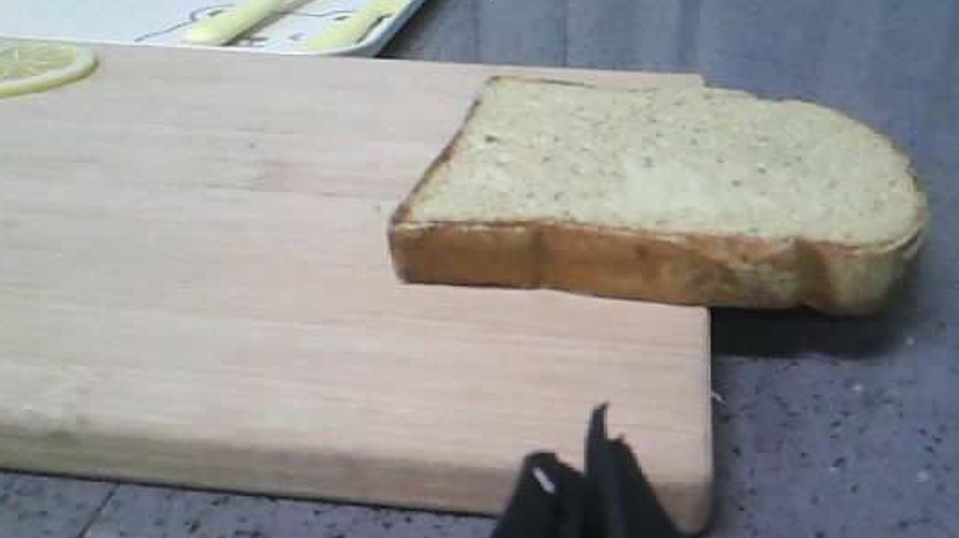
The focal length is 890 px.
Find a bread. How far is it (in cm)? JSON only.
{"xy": [660, 205], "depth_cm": 24.5}
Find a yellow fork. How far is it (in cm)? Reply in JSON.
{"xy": [271, 6], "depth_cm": 47.8}
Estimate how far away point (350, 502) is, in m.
0.194
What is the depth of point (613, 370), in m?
0.210
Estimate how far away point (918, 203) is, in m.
0.249
